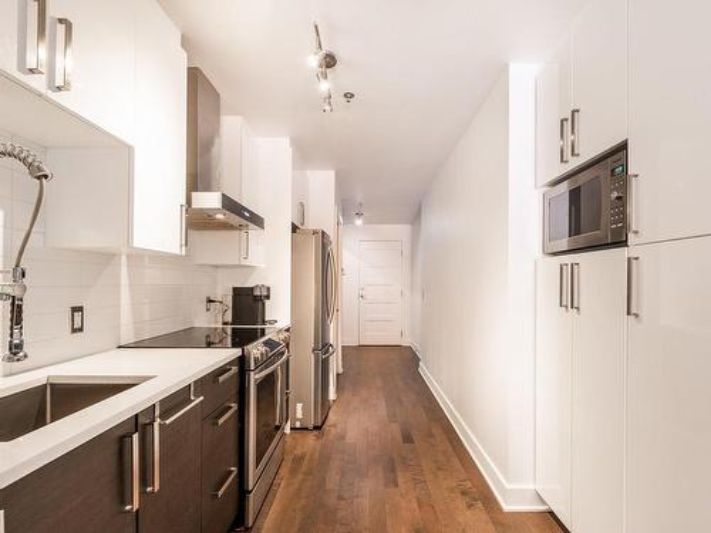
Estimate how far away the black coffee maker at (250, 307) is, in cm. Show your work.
Edges: (250, 286), (250, 325)
True span ≈ 29.1 cm
Apparent span = 325 - 286 = 39 px
Focal length ≈ 410 px
Distance from the camera = focal length × true span / apparent span = 410 × 29.1 / 39 = 305.9 cm
